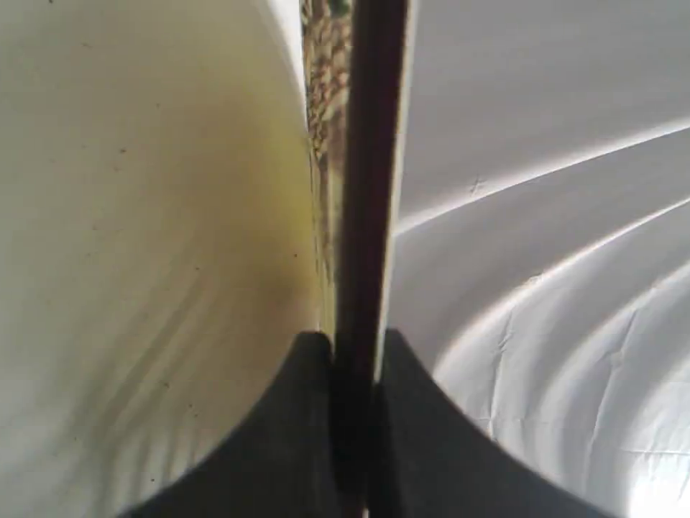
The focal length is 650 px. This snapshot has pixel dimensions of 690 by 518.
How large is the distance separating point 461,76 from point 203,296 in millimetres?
1049

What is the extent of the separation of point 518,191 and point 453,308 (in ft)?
1.280

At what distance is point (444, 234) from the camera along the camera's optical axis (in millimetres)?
1485

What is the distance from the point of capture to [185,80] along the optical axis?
0.789 ft

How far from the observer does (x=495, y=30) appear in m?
1.162

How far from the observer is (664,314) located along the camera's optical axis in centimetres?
156.2

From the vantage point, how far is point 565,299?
5.178ft

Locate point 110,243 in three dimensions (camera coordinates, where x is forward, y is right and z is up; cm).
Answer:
(21.4, -7.8, 0.5)

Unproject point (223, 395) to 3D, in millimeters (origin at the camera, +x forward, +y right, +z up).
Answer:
(325, -60, -67)

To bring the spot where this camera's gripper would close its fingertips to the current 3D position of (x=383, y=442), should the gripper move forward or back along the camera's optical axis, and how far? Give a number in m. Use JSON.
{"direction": "back", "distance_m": 0.043}

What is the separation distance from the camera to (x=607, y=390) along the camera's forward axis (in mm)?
1783

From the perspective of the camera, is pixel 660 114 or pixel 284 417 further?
pixel 660 114

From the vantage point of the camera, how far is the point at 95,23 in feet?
0.620

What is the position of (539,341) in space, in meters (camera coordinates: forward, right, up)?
(1.691, 0.499, -0.210)

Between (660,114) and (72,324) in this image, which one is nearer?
(72,324)

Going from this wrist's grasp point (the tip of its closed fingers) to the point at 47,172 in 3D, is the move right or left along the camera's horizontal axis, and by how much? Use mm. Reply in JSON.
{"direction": "left", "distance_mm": 84}

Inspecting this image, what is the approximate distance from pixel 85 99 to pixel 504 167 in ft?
4.040

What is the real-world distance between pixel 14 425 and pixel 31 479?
21 millimetres

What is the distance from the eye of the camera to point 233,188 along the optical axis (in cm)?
29.5

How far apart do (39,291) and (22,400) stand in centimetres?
3.1

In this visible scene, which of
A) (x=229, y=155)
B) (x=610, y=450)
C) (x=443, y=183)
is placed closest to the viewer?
(x=229, y=155)

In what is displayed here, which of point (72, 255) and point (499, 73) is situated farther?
point (499, 73)

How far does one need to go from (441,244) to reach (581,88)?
1.540 ft

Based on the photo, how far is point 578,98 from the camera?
1.219 m

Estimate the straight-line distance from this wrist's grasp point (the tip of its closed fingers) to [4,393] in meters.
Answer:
0.110

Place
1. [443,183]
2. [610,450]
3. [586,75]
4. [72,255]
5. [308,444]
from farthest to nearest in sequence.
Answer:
[610,450] > [443,183] > [586,75] > [72,255] > [308,444]

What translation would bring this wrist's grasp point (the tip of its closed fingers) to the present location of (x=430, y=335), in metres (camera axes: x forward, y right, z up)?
(1.611, 0.225, -0.180)
